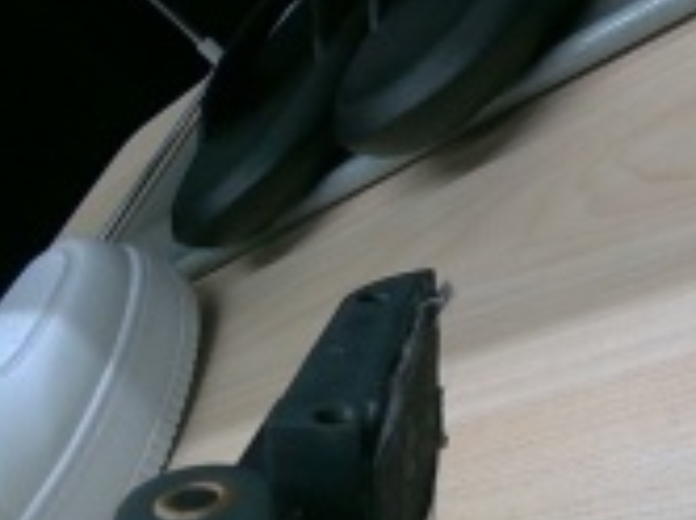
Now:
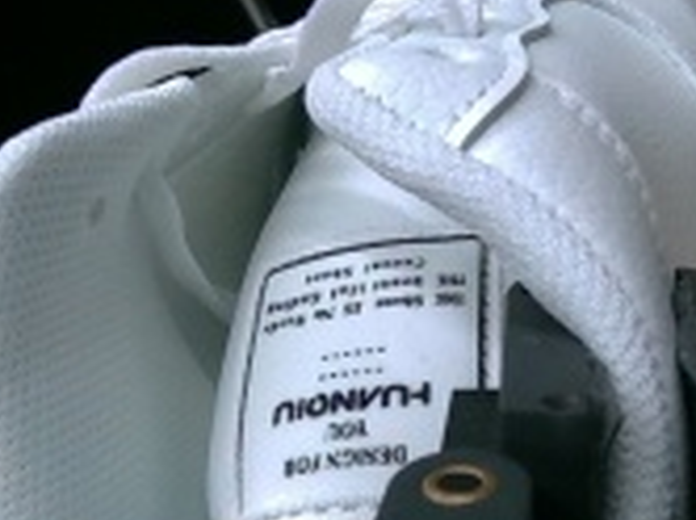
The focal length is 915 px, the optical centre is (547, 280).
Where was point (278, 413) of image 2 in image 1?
out of view
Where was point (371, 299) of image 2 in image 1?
out of view
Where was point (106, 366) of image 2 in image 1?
out of view
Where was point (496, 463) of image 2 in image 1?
on the gripper
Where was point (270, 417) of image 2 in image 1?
out of view
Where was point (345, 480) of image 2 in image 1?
out of view
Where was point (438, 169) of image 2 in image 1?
out of view
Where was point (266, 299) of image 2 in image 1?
out of view
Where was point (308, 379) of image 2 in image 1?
out of view
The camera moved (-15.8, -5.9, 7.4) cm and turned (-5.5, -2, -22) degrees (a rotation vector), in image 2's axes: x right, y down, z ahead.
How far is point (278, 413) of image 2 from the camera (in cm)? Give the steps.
Match in image 1: out of view, so can't triangulate
Depth: about 10.1 cm
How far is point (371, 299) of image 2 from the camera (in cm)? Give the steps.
Match in image 1: out of view, so can't triangulate
Depth: about 10.8 cm
